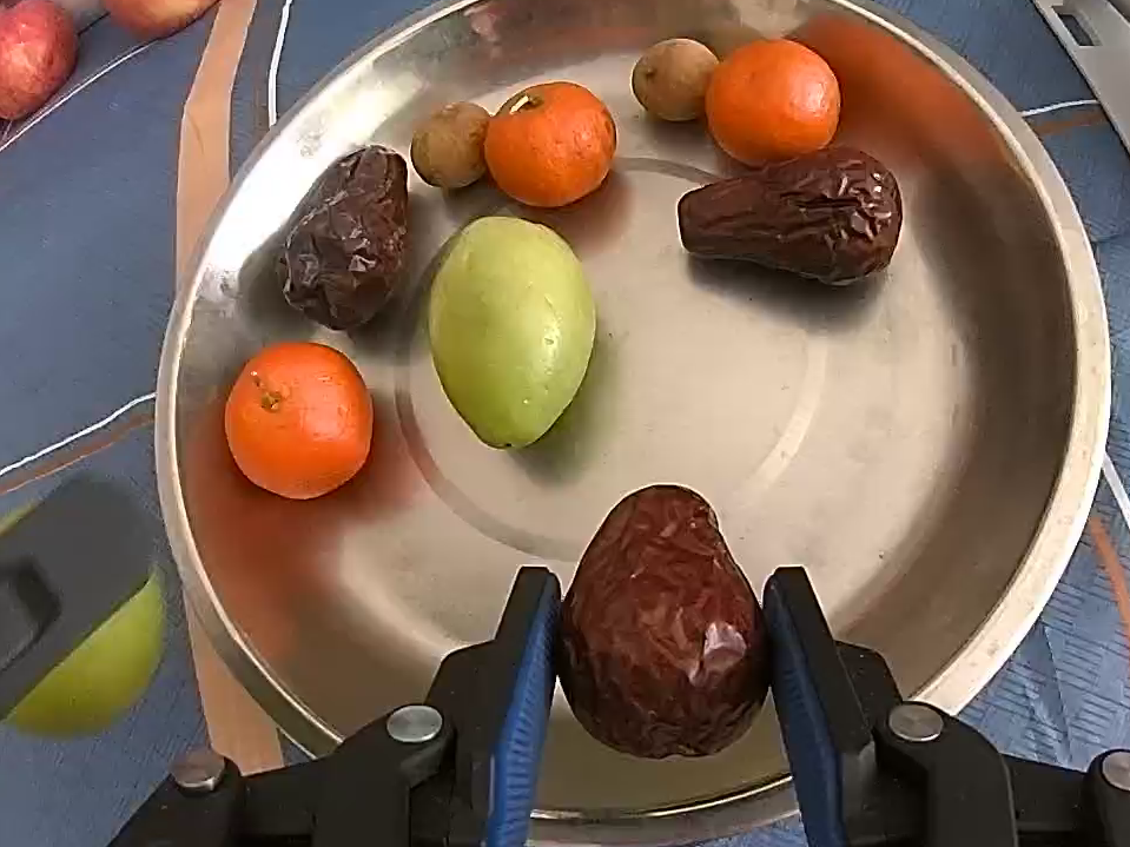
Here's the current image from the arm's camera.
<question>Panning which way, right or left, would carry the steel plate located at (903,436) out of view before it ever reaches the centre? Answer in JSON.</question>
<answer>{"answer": "left"}</answer>
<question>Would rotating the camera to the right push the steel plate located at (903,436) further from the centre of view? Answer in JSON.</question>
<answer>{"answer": "no"}</answer>
